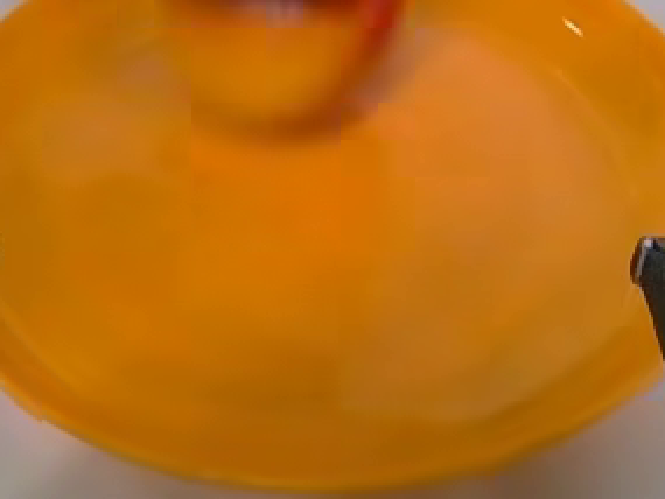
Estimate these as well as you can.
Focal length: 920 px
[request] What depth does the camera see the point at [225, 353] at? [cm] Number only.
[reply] 19.6
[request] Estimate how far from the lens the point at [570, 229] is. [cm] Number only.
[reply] 22.1
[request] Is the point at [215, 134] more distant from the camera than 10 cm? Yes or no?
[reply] Yes.
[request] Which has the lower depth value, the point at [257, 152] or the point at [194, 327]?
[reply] point at [194, 327]
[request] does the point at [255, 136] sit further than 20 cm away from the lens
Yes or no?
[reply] Yes.
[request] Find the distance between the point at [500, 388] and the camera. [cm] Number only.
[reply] 18.7
